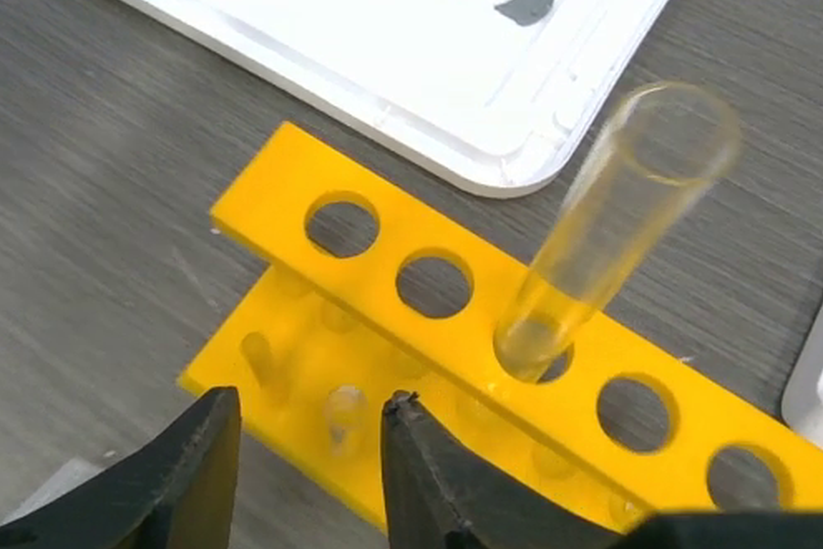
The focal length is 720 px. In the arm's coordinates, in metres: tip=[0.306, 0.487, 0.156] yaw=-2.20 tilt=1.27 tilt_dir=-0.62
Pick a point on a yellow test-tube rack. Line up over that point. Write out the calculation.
Yellow test-tube rack: pixel (321, 344)
Spot straight below the gripper: (324, 502)
Gap right in the image ≈ -0.001 m
Gap up in the image ≈ 0.057 m
Image right, in the arm's axes = (cos(yaw), sin(yaw)) = (cos(-2.20), sin(-2.20)) = (-0.589, -0.808)
Image up, in the arm's axes = (-sin(yaw), cos(yaw)) = (0.808, -0.589)
Move = gap right × image right + gap up × image up = -0.001 × (-0.589, -0.808) + 0.057 × (0.808, -0.589) = (0.047, -0.033) m
Goal = tip + move = (0.306, 0.487) + (0.047, -0.033) = (0.353, 0.454) m
Distance to move = √(0.047² + (-0.033)²) = 0.057 m
Lined up to begin with (within 0.02 m)? 0.057 ≥ 0.02, so no
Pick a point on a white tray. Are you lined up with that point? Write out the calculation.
White tray: pixel (448, 24)
Spot straight below the gripper: (324, 502)
Gap right in the image ≈ 0.061 m
Gap up in the image ≈ 0.217 m
Image right, in the arm's axes = (cos(yaw), sin(yaw)) = (cos(-2.20), sin(-2.20)) = (-0.589, -0.808)
Image up, in the arm's axes = (-sin(yaw), cos(yaw)) = (0.808, -0.589)
Move = gap right × image right + gap up × image up = 0.061 × (-0.589, -0.808) + 0.217 × (0.808, -0.589) = (0.139, -0.177) m
Goal = tip + move = (0.306, 0.487) + (0.139, -0.177) = (0.445, 0.310) m
Distance to move = √(0.139² + (-0.177)²) = 0.225 m
Lined up (within 0.02 m)? 0.225 ≥ 0.02, so no
